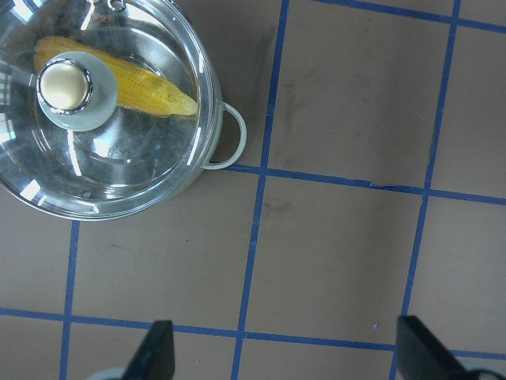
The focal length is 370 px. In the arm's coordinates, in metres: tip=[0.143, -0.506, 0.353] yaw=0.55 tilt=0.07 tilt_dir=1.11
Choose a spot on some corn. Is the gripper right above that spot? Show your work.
Corn: pixel (145, 91)
Going straight down, the gripper lands at: (249, 217)
Error right in the picture ≈ -0.115 m
Error up in the picture ≈ 0.154 m
Picture right, in the arm's axes = (cos(yaw), sin(yaw)) = (cos(0.55), sin(0.55)) = (0.853, 0.523)
Picture up, in the arm's axes = (-sin(yaw), cos(yaw)) = (-0.523, 0.853)
Move = error right · picture right + error up · picture up = -0.115 · (0.853, 0.523) + 0.154 · (-0.523, 0.853) = (-0.179, 0.071) m
Goal = tip + move = (0.143, -0.506) + (-0.179, 0.071) = (-0.036, -0.435) m
Distance to move = √((-0.179)² + 0.071²) = 0.193 m
Lined up (within 0.02 m)? 0.193 ≥ 0.02, so no
